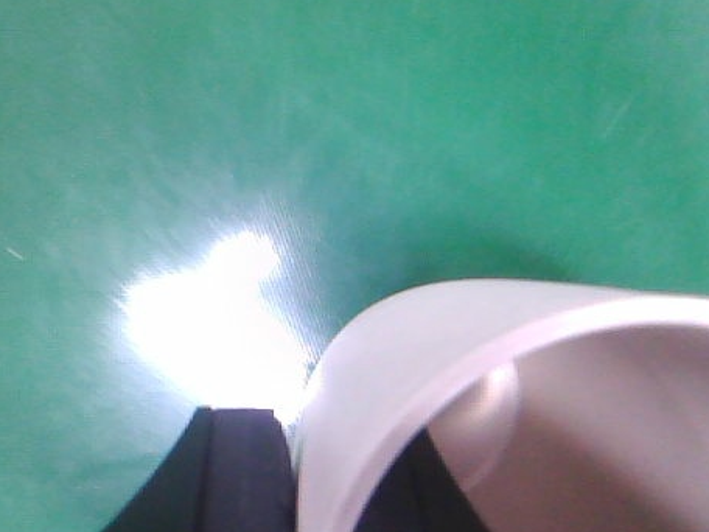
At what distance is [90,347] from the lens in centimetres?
21.0

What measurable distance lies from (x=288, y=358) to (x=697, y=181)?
118 mm

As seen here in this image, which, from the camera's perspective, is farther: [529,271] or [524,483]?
[529,271]

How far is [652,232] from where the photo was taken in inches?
8.27

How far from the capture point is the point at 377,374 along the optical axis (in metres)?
0.103

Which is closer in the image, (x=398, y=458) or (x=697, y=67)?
(x=398, y=458)

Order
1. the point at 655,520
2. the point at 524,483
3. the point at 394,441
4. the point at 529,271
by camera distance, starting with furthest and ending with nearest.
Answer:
the point at 529,271, the point at 524,483, the point at 655,520, the point at 394,441

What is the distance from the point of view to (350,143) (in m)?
0.214

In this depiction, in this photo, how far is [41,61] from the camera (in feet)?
0.716

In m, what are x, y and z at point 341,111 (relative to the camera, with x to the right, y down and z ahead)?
(-0.004, -0.043, 0.215)

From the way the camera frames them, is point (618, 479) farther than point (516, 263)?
No

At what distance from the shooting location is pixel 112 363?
8.25 inches

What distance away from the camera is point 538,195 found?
0.212m

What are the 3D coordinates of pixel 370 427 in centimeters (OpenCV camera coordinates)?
(0.2, 1.7, 8.2)

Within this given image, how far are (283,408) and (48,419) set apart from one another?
6.5 cm

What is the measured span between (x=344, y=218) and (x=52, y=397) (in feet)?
0.312

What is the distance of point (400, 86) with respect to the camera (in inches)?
8.49

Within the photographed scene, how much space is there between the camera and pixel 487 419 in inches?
7.64

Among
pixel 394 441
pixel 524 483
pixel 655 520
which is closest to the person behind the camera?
pixel 394 441

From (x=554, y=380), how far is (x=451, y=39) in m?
0.098

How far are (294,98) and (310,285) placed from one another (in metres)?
0.053

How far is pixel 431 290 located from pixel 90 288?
97 mm

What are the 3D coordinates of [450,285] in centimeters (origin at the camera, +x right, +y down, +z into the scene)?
(2.3, 0.5, 18.6)
